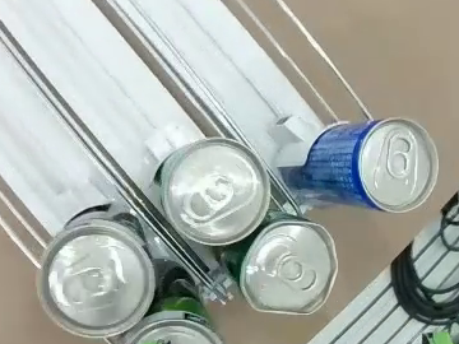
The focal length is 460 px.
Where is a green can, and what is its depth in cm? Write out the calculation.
Location: (283, 266)
Edges: (245, 295), (330, 234)
Size in pixels = sqrt((330 - 245)^2 + (295 - 234)^2) = 105 px
Actual size ≈ 5.2 cm
Distance = focal length * actual size / size in pixels = 460 * 5.2 / 105 = 22.8 cm
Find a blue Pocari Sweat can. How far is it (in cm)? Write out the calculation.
Location: (376, 162)
Edges: (358, 124), (358, 204)
Size in pixels = 204 - 124 = 80 px
Actual size ≈ 4.4 cm
Distance = focal length * actual size / size in pixels = 460 * 4.4 / 80 = 25.3 cm
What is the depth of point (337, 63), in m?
0.37
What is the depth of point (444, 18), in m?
0.39
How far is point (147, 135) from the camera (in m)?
0.34
